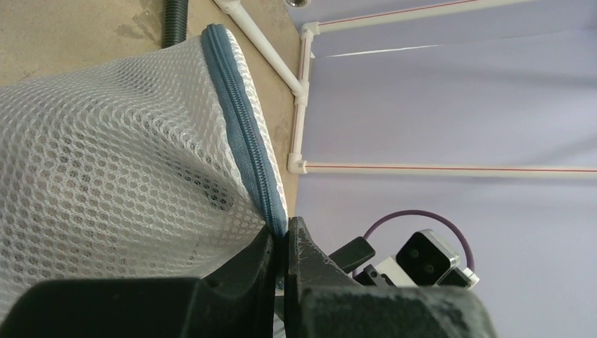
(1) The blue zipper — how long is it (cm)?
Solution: 9.5
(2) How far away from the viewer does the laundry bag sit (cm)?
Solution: 13.3
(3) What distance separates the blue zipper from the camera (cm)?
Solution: 11.8
